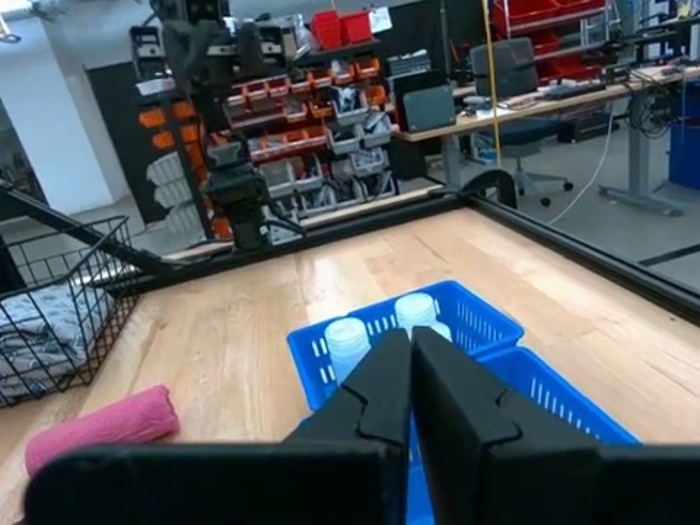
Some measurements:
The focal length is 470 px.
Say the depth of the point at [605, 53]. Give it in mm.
2795 millimeters.

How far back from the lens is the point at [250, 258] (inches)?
29.7 inches.

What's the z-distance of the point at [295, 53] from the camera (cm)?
61.1 centimeters.

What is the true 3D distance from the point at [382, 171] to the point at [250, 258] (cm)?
169.6 centimeters.

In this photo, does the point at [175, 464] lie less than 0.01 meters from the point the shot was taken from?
No.

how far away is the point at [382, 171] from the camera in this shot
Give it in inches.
92.8 inches.

